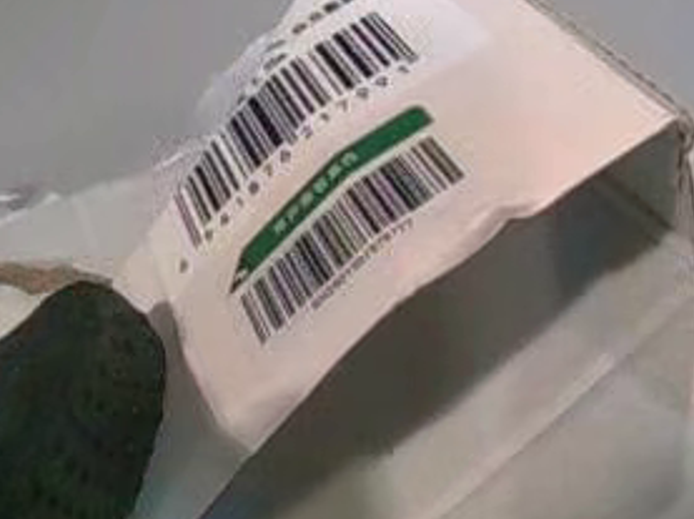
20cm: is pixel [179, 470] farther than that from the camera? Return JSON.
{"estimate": false}
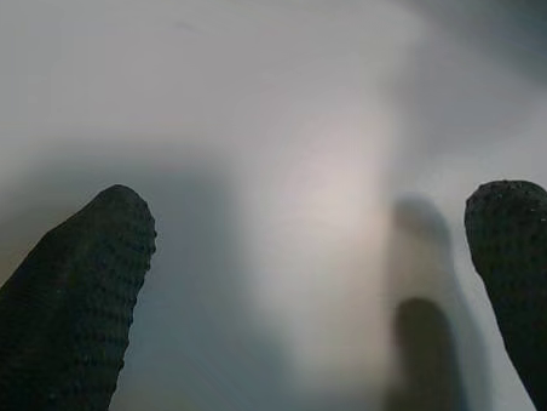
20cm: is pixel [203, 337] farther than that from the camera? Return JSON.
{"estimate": false}
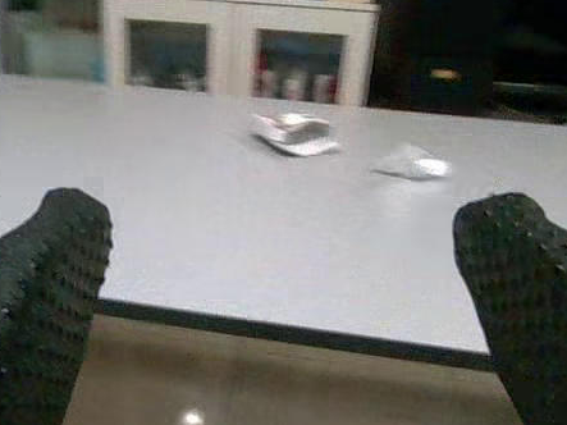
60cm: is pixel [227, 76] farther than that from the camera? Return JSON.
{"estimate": true}
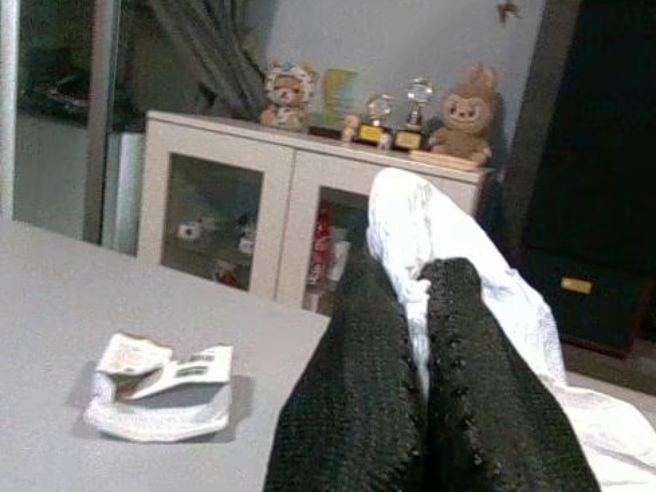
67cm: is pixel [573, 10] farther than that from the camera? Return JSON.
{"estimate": true}
